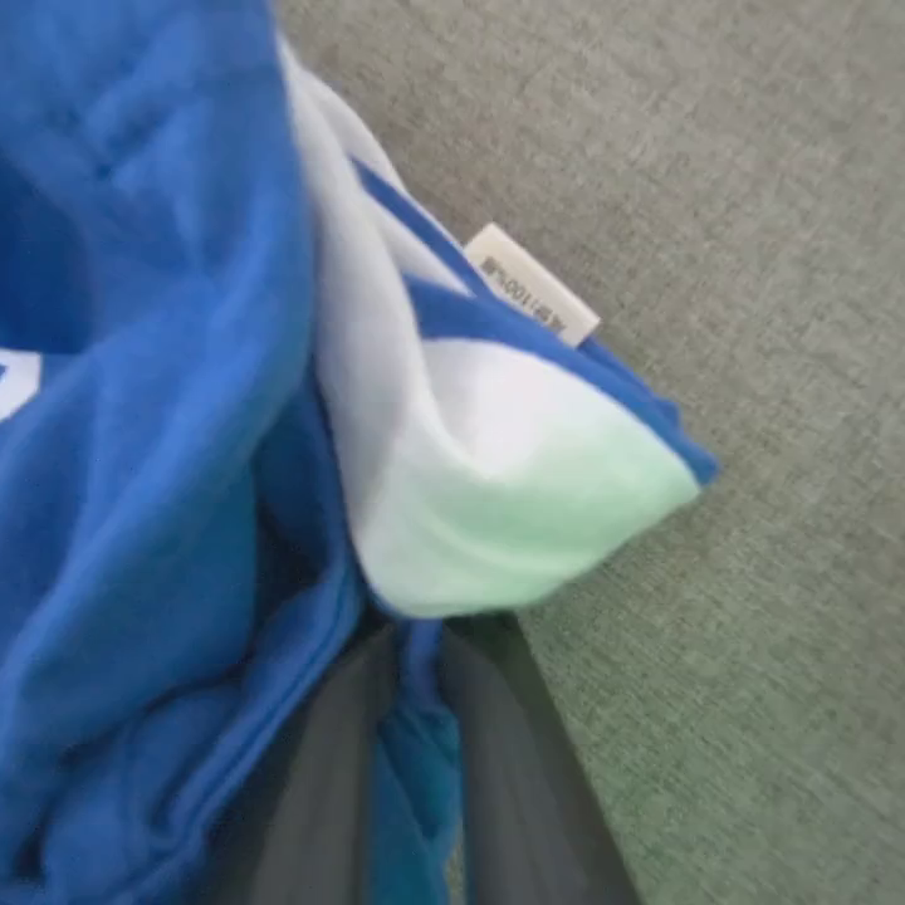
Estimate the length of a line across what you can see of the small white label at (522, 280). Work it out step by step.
Physical size ~ 3.3 cm
Edge pixels: (472, 236), (588, 338)
Size in pixels = sqrt((588 - 472)**2 + (338 - 236)**2) = 154 px
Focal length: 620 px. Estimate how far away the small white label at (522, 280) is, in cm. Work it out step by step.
Depth = focal length * physical size / size in pixels = 620 * 3.3 / 154 = 13.3 cm
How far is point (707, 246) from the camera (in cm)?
12.7
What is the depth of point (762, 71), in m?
0.132
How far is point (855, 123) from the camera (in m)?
0.127
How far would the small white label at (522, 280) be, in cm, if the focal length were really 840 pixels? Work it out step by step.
Depth = focal length * physical size / size in pixels = 840 * 3.3 / 154 = 18.0 cm
